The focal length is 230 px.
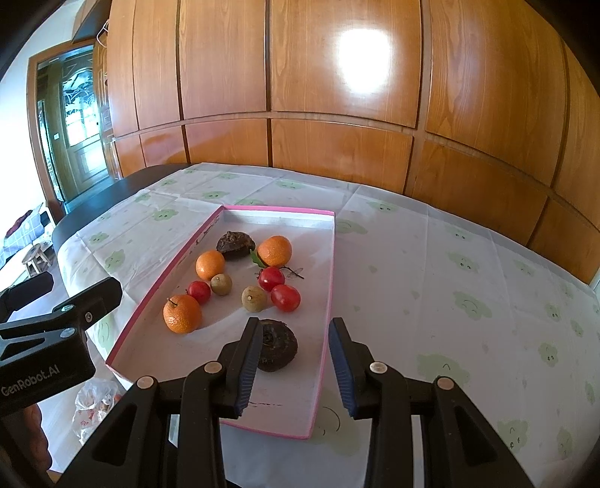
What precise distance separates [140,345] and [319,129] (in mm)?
566

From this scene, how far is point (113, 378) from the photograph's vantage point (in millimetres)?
158

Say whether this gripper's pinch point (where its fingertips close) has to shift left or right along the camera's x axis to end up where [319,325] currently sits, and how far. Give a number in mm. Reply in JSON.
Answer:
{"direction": "right", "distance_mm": 23}

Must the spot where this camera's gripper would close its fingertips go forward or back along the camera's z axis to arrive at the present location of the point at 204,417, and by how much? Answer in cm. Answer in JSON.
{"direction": "back", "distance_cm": 7.7}

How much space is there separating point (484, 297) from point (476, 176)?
31.0cm

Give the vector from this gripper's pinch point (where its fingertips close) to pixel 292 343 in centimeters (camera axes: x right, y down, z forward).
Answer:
(-0.4, 3.1, 5.5)

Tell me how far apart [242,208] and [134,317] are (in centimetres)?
24.2

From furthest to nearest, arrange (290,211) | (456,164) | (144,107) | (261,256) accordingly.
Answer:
(144,107) → (456,164) → (290,211) → (261,256)

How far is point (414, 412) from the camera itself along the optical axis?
0.061 metres

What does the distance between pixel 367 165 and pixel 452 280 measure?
0.348 meters

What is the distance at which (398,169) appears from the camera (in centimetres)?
47.4

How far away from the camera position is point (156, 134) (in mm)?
758

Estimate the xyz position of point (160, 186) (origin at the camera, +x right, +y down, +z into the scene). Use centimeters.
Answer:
(-39.6, -22.3, 56.8)

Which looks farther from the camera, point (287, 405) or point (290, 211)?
point (290, 211)

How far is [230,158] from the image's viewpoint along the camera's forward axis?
679mm

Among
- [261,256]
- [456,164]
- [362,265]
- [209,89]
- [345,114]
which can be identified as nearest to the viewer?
[261,256]

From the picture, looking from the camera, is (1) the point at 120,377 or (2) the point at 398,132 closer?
(1) the point at 120,377

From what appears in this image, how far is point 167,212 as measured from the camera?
0.431 meters

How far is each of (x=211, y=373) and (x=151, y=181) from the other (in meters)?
0.776

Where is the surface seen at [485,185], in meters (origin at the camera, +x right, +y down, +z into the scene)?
(0.439, -0.178, 0.378)

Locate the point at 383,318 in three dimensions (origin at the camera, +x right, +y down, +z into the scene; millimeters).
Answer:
(96, 62, 234)

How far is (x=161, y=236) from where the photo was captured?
36.0 cm

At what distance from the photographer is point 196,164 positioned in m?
0.717

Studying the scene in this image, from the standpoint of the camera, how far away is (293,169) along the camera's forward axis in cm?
60.6

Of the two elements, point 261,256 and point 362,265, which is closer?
point 261,256

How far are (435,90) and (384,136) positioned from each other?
0.570 feet

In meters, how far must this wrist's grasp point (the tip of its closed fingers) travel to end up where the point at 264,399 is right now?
0.089
